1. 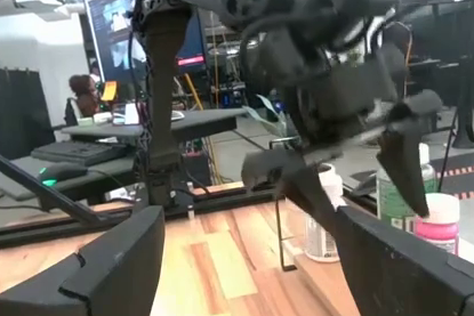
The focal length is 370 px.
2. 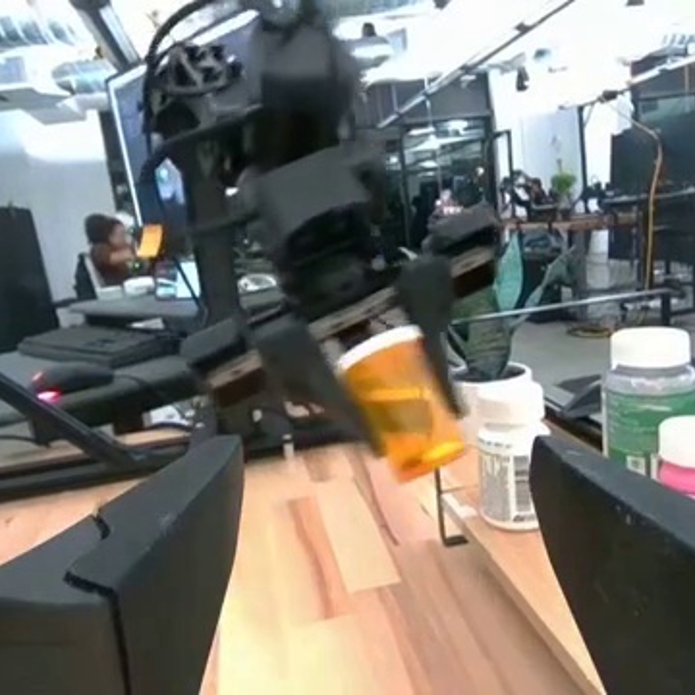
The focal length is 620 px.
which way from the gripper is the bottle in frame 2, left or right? Right.
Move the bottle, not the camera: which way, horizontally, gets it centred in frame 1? Left.
